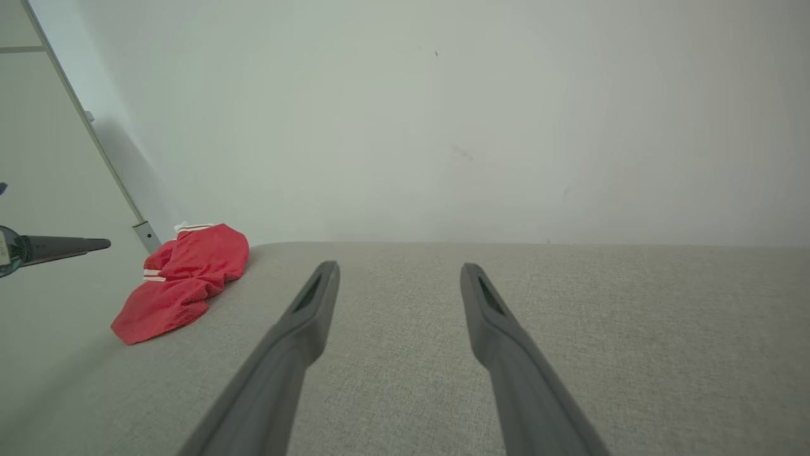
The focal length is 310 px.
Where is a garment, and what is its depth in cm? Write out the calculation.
Location: (190, 279)
Edges: (121, 340), (233, 228)
Apparent size = √((233 − 121)² + (340 − 228)²) = 158 px
Real size ≈ 20.5 cm
Distance from the camera = focal length × real size ÷ apparent size = 310 × 20.5 ÷ 158 = 40.2 cm
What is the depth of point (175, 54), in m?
0.690
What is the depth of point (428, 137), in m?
0.549
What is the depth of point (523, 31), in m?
0.420
